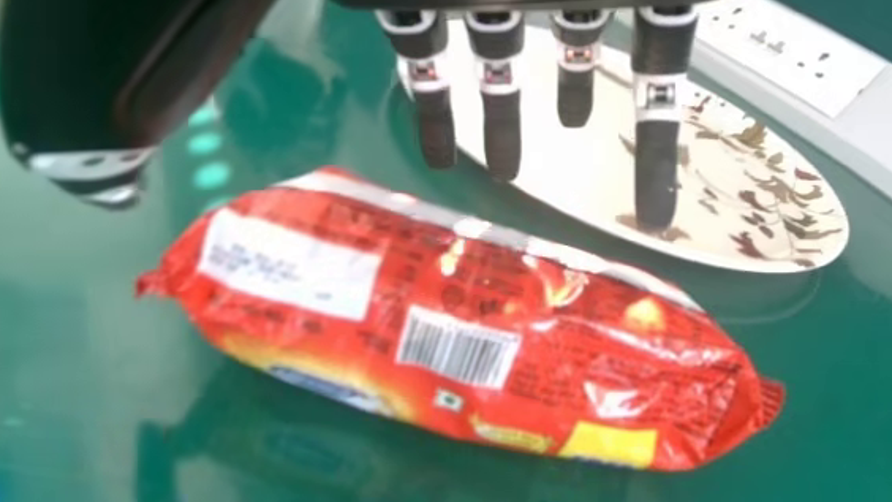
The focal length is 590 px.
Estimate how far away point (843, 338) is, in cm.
25.4
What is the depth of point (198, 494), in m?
0.113
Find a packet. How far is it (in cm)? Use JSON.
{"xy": [461, 331], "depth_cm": 12.7}
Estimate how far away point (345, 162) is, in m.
0.254
